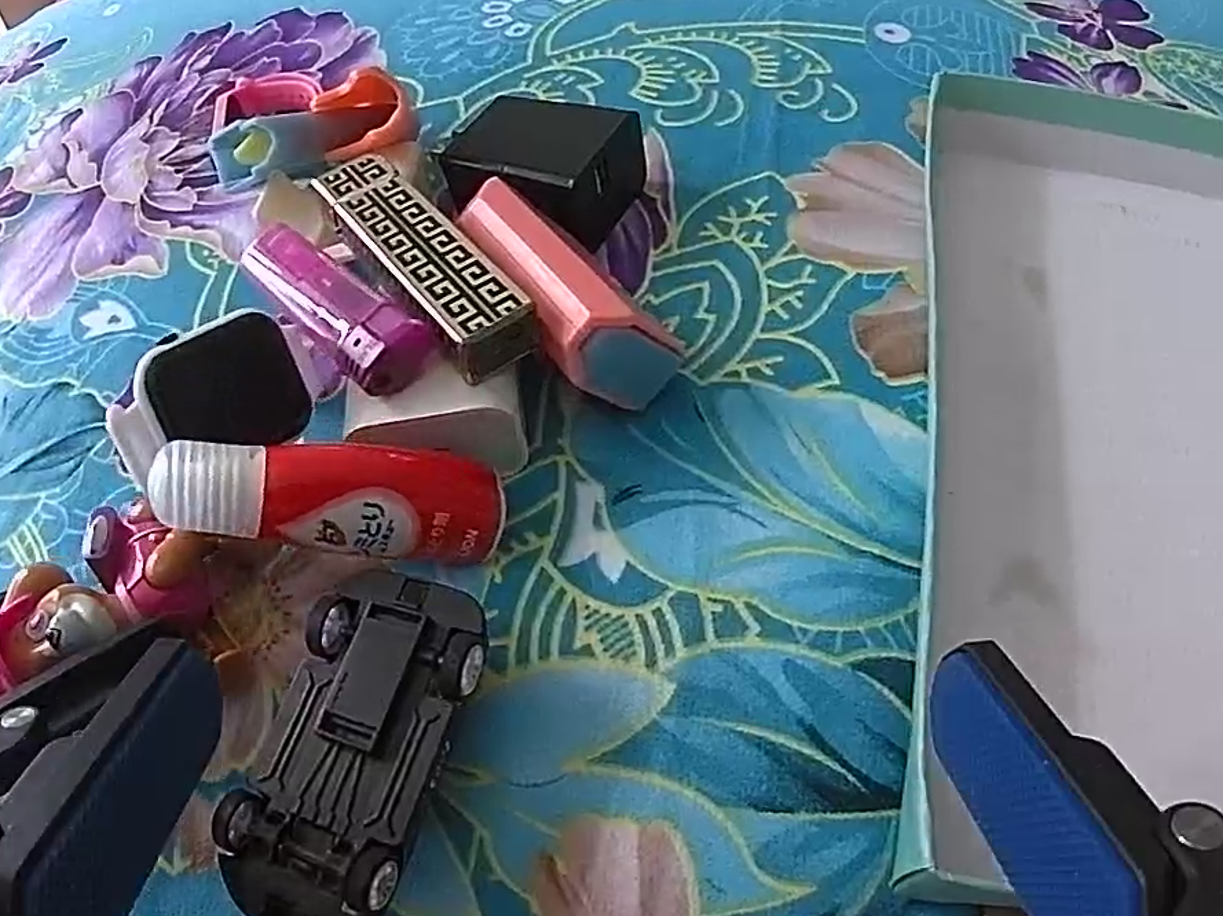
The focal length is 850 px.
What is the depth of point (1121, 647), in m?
0.147
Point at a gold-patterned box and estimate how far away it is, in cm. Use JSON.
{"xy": [428, 267], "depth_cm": 19.2}
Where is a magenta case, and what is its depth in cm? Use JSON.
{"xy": [339, 308], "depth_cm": 19.3}
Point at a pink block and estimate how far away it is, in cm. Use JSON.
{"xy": [566, 293], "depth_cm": 18.7}
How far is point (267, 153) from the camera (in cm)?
22.9
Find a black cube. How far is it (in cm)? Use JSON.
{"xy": [548, 156], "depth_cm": 23.8}
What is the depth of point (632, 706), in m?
0.160
